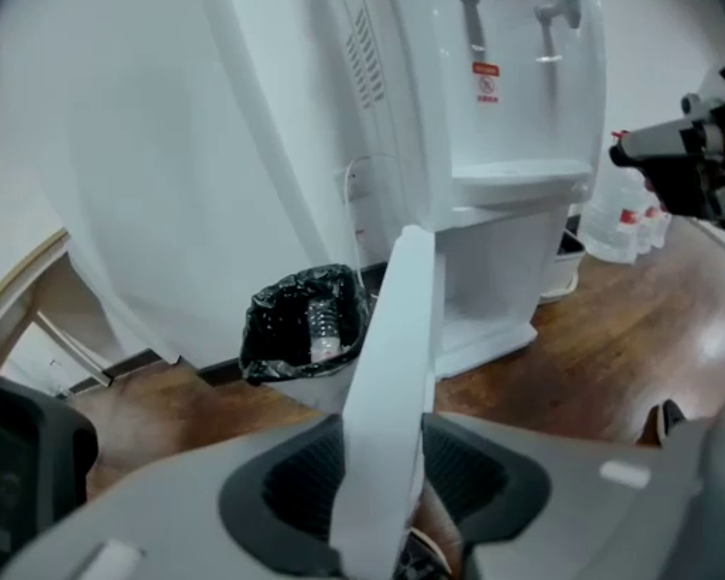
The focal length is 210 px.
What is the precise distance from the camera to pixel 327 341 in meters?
0.415

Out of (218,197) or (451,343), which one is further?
(451,343)

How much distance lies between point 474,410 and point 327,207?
649mm

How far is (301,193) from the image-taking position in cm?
56.5

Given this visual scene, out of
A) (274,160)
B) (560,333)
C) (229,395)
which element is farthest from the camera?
(229,395)

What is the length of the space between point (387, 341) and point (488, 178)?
0.187 metres

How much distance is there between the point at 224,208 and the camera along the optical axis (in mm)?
336

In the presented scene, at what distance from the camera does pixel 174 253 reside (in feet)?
1.169

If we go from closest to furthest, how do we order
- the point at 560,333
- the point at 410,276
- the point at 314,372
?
the point at 410,276, the point at 314,372, the point at 560,333

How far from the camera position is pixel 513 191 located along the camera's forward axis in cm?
19.0

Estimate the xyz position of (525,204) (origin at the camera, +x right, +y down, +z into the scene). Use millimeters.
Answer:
(193, -107, 212)

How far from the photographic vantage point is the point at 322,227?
0.642m

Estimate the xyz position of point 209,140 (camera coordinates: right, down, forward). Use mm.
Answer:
(-243, -244, 267)

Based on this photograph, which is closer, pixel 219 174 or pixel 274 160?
pixel 219 174

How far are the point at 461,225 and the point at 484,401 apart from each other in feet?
1.297

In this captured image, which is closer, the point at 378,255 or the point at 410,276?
the point at 410,276

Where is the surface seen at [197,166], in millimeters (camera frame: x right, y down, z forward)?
(-275, -213, 284)

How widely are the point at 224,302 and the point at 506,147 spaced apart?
1.894ft

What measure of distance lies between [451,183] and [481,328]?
0.380 meters

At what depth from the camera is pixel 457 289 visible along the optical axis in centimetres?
49.6

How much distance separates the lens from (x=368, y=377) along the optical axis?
123 mm

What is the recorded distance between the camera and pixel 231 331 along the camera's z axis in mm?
497

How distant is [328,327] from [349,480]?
0.329m
